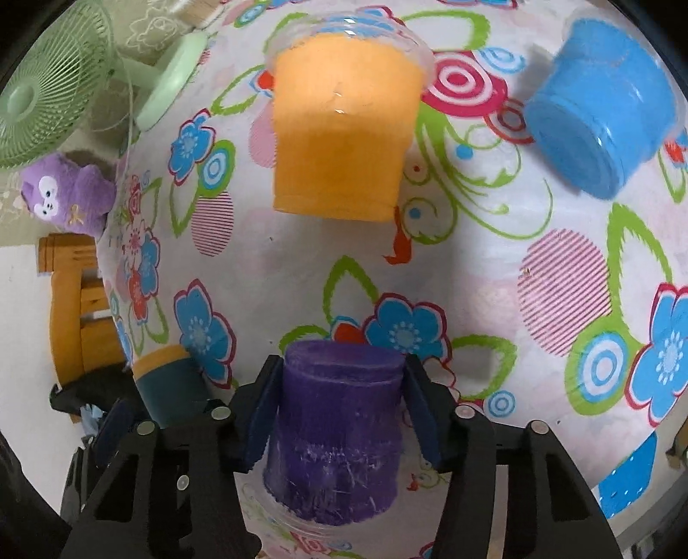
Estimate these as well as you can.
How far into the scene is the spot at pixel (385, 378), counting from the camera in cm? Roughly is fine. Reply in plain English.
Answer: The spot at pixel (385, 378) appears at a camera distance of 10 centimeters.
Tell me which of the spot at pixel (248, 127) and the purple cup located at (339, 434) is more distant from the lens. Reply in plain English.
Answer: Of the spot at pixel (248, 127) and the purple cup located at (339, 434), the one with the larger depth is the spot at pixel (248, 127).
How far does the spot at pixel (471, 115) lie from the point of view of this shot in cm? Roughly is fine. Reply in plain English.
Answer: Judging by eye, the spot at pixel (471, 115) is 10 centimeters from the camera.
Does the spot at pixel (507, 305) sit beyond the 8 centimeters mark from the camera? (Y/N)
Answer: Y
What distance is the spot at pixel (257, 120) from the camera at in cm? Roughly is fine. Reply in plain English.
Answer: The image puts the spot at pixel (257, 120) at a depth of 16 centimeters.
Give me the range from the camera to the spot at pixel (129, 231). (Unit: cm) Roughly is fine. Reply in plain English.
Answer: The spot at pixel (129, 231) lies at roughly 27 centimeters from the camera.
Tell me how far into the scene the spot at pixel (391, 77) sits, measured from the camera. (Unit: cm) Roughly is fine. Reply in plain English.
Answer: The distance between the lens and the spot at pixel (391, 77) is 7 centimeters.
